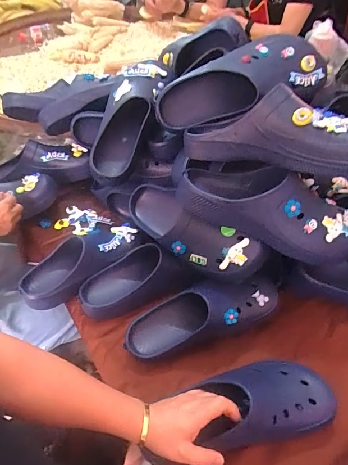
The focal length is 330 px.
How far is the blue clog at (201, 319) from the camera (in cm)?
56.6
